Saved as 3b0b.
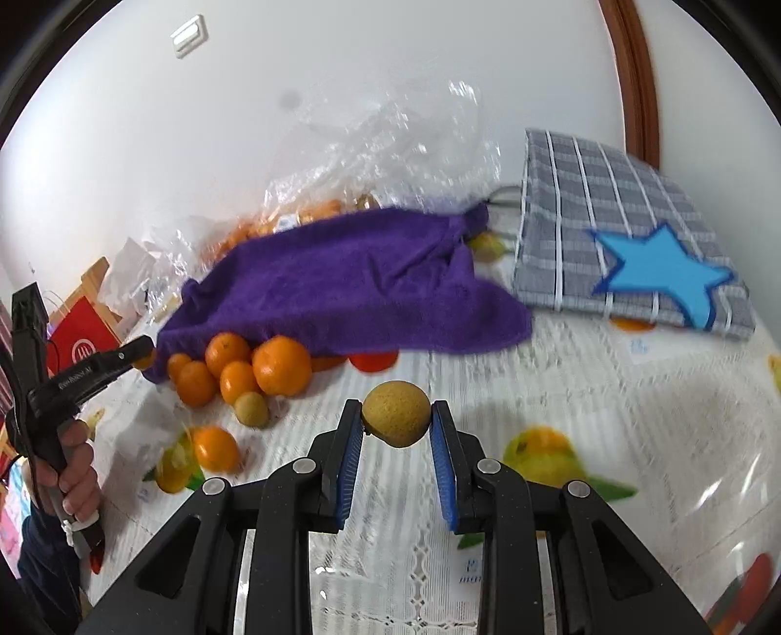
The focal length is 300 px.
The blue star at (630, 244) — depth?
8.3 inches
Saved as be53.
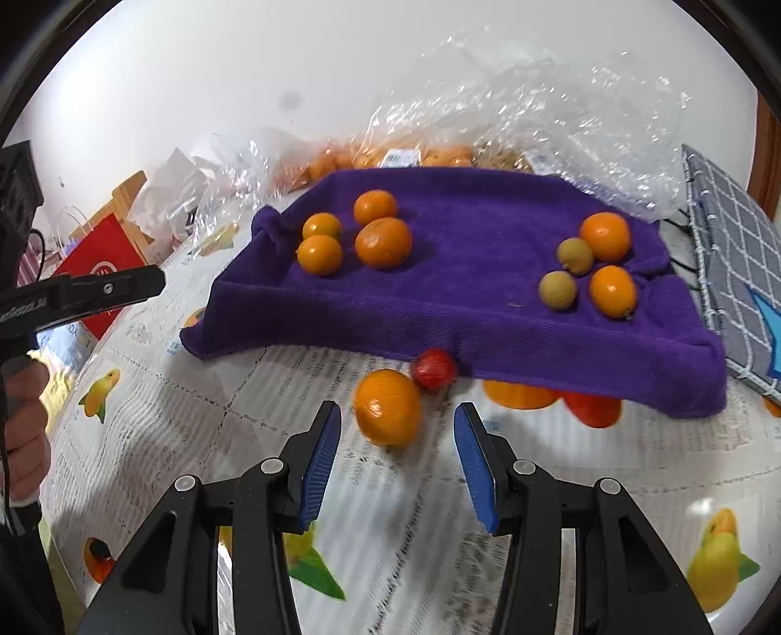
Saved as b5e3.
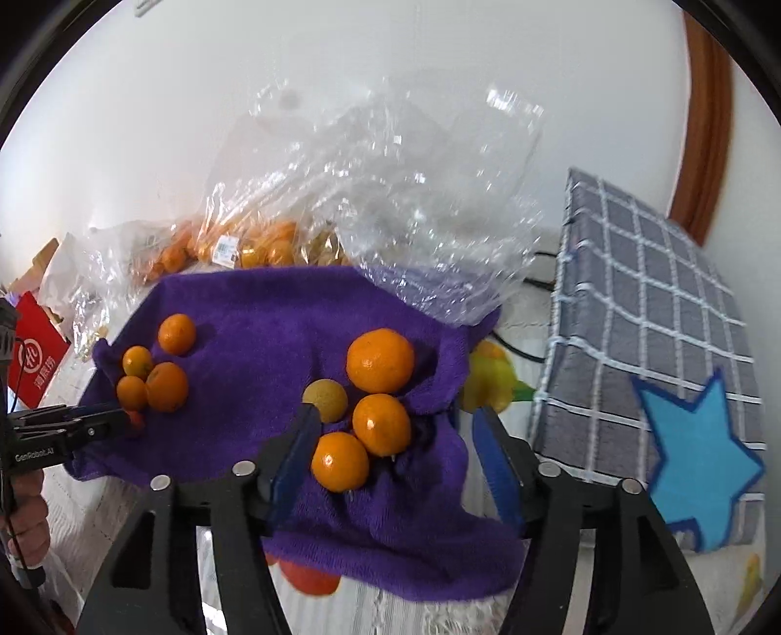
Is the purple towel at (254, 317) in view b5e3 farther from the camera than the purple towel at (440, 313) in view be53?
yes
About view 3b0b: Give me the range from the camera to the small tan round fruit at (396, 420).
4.2 inches
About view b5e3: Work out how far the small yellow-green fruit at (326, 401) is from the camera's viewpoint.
6.8 inches
